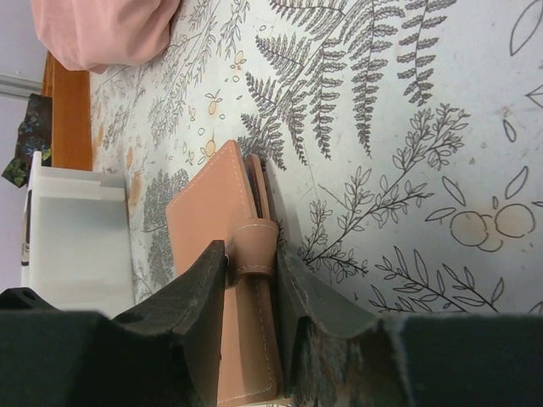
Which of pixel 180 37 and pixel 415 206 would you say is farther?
pixel 180 37

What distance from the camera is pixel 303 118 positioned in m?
0.151

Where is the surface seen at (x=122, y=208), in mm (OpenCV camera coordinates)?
(-139, 4, 335)

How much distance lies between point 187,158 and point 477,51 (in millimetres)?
178

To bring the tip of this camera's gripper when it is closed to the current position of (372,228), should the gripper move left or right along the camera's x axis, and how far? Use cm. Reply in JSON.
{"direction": "right", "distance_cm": 4.1}

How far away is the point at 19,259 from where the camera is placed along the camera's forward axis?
2.060ft

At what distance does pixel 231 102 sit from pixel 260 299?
0.110m

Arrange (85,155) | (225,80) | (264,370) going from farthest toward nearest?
(85,155)
(225,80)
(264,370)

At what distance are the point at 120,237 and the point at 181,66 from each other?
6.33 inches

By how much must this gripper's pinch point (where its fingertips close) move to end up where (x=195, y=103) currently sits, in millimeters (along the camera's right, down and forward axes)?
(-41, -84, 84)

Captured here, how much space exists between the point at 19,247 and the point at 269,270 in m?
0.672

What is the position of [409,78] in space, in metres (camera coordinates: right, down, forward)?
(0.042, -0.038, 0.113)

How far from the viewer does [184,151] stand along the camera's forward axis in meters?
0.242

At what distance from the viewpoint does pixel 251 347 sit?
5.38 inches

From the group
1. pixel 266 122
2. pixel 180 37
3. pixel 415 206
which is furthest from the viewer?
pixel 180 37

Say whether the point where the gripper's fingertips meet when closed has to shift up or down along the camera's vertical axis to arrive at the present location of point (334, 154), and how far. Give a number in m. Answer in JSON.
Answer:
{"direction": "up", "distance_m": 0.038}

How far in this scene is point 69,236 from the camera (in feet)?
0.952

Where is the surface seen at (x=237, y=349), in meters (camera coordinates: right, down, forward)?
(-0.014, 0.057, 0.143)

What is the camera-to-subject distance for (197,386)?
0.074 metres

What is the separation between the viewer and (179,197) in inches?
7.53

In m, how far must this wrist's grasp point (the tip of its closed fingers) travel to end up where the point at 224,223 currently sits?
0.020

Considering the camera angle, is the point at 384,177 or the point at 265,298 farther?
the point at 265,298

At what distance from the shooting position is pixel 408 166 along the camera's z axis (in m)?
0.112

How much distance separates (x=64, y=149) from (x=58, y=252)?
24.3 cm

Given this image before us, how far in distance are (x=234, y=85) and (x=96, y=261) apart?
19.6 centimetres

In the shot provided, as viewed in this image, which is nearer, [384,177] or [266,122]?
[384,177]

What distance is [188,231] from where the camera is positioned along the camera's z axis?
18.3 centimetres
